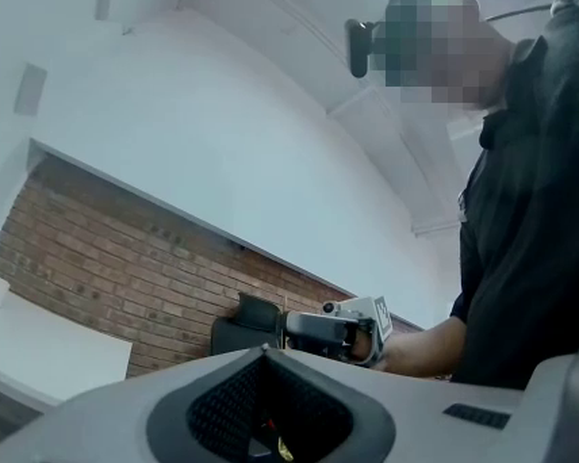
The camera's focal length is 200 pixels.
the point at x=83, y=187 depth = 70.7cm
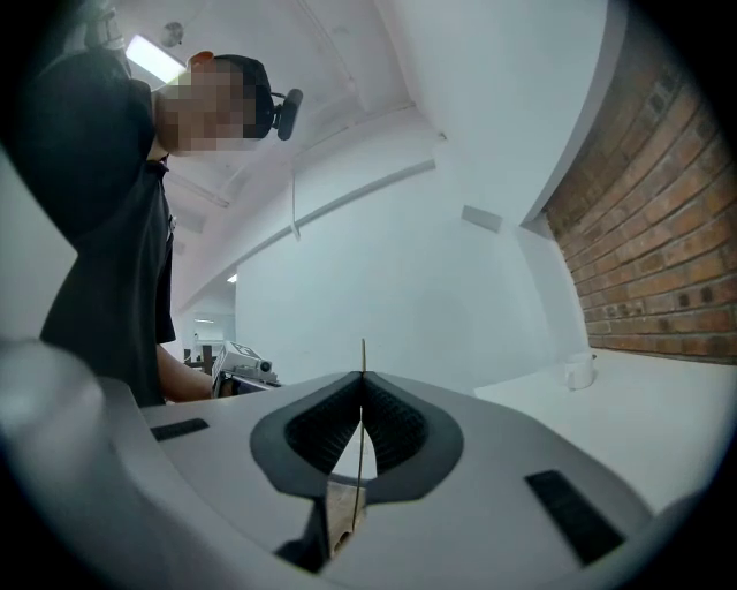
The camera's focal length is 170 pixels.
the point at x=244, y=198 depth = 221.9cm
